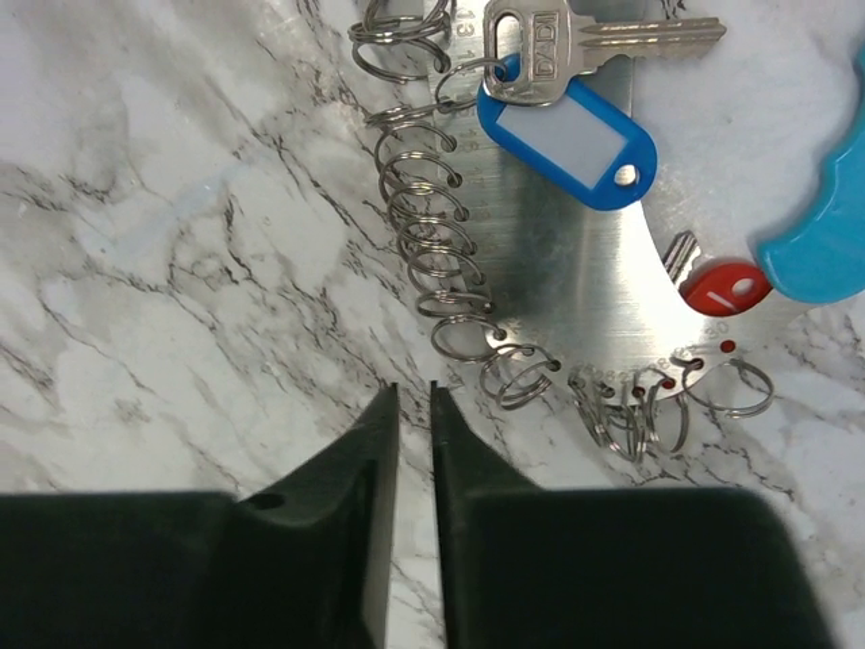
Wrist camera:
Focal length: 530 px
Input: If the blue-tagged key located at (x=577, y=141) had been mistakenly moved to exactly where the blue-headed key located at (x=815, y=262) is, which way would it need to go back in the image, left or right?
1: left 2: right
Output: 1
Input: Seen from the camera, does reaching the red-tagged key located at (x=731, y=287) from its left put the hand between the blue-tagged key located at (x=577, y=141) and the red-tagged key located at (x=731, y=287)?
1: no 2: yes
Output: 2
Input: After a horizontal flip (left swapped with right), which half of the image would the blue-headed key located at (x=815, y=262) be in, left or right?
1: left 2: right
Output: 1
